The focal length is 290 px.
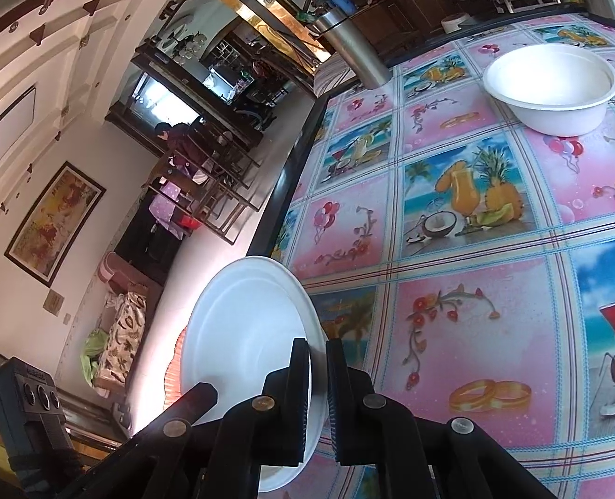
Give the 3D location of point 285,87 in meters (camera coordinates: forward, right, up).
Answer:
(5.243, -0.451, 3.337)

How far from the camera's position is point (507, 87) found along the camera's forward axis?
0.208 metres

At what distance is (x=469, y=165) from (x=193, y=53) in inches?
248.51

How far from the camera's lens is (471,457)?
0.153 feet

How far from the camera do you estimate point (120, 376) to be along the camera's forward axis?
2660 mm

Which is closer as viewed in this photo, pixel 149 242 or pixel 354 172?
pixel 354 172

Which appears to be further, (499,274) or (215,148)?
(215,148)

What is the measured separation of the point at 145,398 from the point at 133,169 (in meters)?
3.781

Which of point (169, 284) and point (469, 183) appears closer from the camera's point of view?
point (469, 183)

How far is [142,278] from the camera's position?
328.2 cm

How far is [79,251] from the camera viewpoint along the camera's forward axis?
3.321 metres

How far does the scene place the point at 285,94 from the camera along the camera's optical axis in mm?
5185

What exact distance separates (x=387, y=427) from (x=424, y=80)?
0.509 metres

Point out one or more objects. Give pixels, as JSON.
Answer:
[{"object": "cream panelled wall", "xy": [2, 90]}]

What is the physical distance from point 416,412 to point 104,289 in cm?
455.8

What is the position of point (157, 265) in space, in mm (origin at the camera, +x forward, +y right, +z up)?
(3623, -2088, -186)

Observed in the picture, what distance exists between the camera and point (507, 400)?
0.400ft

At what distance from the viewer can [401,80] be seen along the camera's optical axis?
1.492 ft
